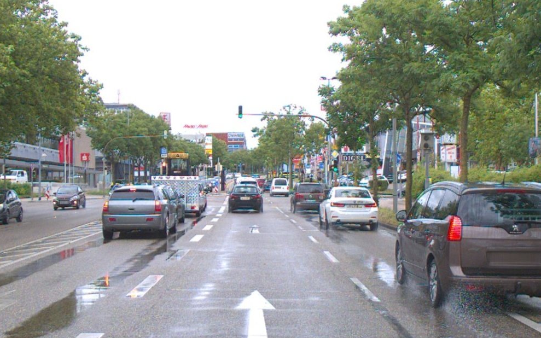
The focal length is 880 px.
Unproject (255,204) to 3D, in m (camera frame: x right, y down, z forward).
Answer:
(-0.81, 1.79, 46.29)

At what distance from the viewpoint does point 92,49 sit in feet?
135

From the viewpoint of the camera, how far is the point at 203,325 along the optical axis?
9783mm

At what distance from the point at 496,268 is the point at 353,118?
38.7 m

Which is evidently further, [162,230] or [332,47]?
[332,47]

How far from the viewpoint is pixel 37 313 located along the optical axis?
10.7 metres

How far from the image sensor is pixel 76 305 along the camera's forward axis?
1134cm

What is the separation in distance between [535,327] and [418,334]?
1501 millimetres

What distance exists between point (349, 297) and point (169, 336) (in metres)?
3.80

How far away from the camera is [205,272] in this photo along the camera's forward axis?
15677 mm

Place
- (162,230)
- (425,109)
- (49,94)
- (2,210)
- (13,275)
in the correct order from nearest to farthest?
(13,275), (162,230), (425,109), (2,210), (49,94)

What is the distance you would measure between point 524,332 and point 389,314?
64.8 inches

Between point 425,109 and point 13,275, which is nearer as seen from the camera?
point 13,275

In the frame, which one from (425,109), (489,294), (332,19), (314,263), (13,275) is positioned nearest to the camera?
(489,294)

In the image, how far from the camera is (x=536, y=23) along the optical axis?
51.4 feet

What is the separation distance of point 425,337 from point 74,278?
7451 millimetres

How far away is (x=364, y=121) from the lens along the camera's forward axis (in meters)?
49.6

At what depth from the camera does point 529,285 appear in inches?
417

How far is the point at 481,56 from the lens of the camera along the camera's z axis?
25.0 metres

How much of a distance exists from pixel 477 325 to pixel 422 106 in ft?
81.6

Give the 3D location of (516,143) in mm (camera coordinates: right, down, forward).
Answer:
(18717, -1862, 67190)

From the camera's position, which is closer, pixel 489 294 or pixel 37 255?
pixel 489 294

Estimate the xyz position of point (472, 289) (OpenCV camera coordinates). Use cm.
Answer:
(242, 137, 1053)
